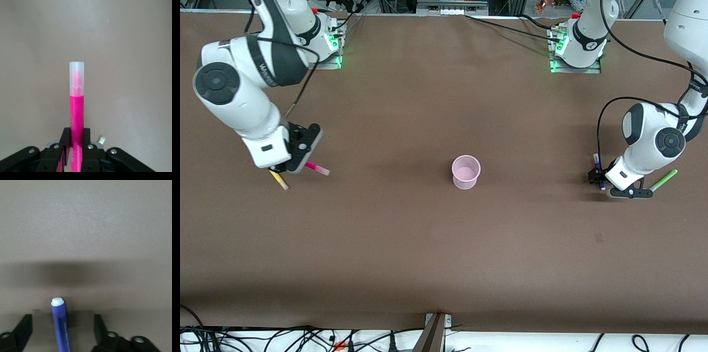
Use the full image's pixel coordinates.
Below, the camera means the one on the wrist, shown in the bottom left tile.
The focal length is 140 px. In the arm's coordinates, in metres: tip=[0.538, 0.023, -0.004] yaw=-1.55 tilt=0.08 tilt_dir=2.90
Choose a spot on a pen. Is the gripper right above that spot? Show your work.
Pen: pixel (62, 323)
Spot straight below the gripper: (62, 320)
Offset right in the image ≈ 0.000 m
Offset up in the image ≈ 0.000 m
Image right, in the arm's axes = (cos(yaw), sin(yaw)) = (cos(-1.55), sin(-1.55)) = (0.021, -1.000)
Image up, in the arm's axes = (-sin(yaw), cos(yaw)) = (1.000, 0.021)
Move = offset right · image right + offset up · image up = 0.000 · (0.021, -1.000) + 0.000 · (1.000, 0.021) = (0.000, 0.000) m
New position = tip + move = (0.538, 0.023) + (0.000, 0.000) = (0.538, 0.023) m
Distance to move = √(0.000² + 0.000²) = 0.000 m
Lined up (within 0.02 m)? 0.000 < 0.02, so yes
